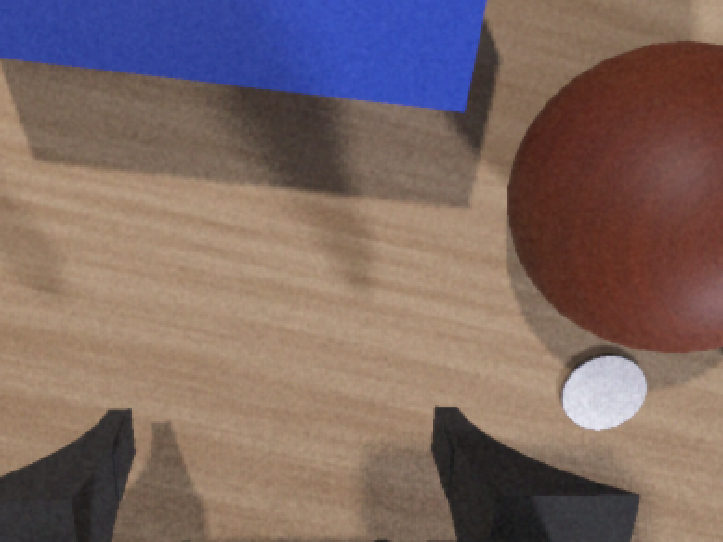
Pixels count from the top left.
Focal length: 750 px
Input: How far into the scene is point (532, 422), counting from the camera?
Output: Approximately 21.9 centimetres.
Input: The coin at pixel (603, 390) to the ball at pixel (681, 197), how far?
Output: Best guess: 9.5 centimetres.
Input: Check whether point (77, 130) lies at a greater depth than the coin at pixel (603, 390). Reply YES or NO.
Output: NO.
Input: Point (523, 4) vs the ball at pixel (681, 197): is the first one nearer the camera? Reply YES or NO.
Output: NO.
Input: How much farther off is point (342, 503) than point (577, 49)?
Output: Depth difference is 4.1 centimetres.
